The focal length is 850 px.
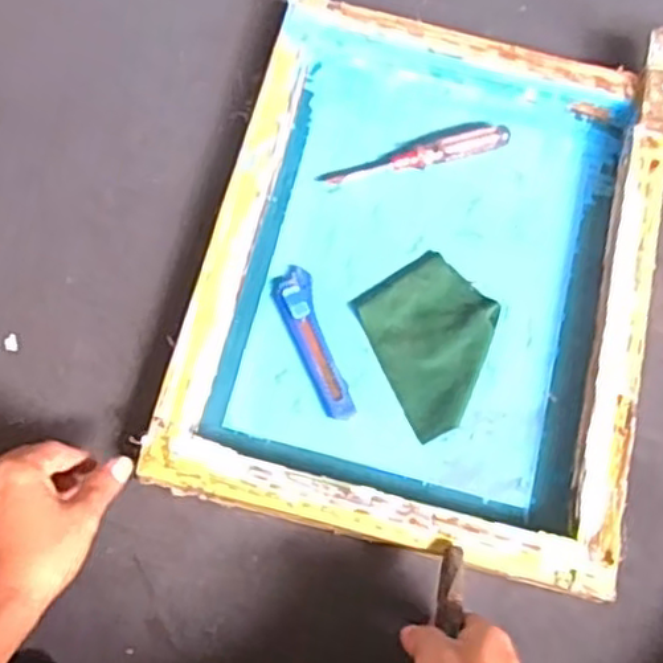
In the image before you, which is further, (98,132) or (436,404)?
(98,132)

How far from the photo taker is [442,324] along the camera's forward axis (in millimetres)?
695

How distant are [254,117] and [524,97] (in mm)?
242

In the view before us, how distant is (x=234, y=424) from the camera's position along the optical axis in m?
0.67

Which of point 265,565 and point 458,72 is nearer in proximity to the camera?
point 265,565

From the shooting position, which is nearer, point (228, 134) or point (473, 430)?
point (473, 430)

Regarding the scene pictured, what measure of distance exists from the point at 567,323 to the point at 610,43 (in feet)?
1.00

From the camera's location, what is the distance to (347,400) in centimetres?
67.1

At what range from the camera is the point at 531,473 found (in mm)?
663

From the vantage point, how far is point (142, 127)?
0.75m

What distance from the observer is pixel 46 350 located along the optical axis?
0.68 metres

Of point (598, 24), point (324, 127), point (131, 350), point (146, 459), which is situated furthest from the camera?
point (598, 24)

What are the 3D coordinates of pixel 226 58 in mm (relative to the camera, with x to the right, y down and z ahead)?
(-95, -246, 770)

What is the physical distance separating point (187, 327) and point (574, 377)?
1.038 ft

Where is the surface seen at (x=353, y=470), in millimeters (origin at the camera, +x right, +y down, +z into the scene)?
(17, 108, 654)

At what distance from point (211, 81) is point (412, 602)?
0.48 meters

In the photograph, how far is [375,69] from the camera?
78.2 centimetres

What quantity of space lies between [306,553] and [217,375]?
0.16 meters

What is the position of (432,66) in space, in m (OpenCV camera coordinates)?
(0.090, -0.238, 0.771)

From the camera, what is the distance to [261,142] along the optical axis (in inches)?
28.10

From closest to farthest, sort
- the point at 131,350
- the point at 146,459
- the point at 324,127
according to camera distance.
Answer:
the point at 146,459 → the point at 131,350 → the point at 324,127

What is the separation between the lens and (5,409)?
2.139ft

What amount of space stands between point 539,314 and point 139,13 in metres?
0.46
